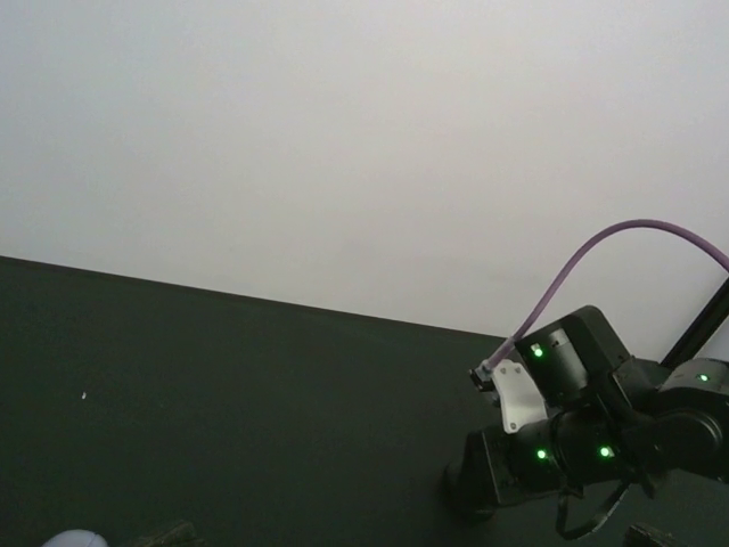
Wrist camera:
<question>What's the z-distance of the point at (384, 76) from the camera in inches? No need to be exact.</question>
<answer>22in.</answer>
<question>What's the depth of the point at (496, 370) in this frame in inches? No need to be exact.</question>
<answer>18in.</answer>
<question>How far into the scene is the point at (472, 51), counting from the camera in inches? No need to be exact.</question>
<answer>22in.</answer>
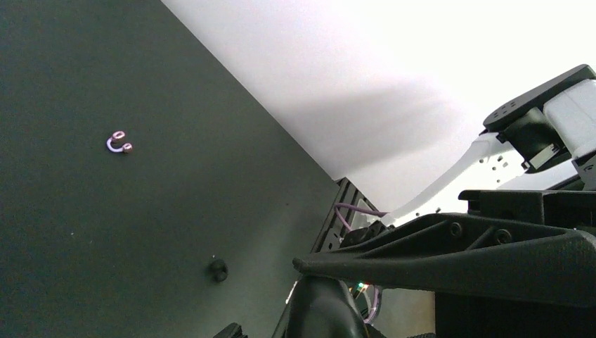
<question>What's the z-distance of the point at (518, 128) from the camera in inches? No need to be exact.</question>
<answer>15in.</answer>
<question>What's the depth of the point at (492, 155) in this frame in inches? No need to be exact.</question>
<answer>16in.</answer>
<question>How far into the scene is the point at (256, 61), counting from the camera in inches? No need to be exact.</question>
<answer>27in.</answer>
